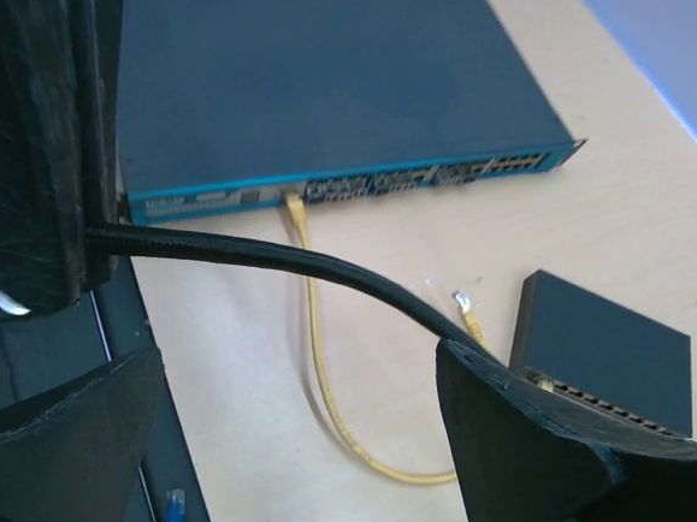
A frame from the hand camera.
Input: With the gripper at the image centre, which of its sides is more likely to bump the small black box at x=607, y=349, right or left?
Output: right
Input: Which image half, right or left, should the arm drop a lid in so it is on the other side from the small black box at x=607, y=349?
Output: left
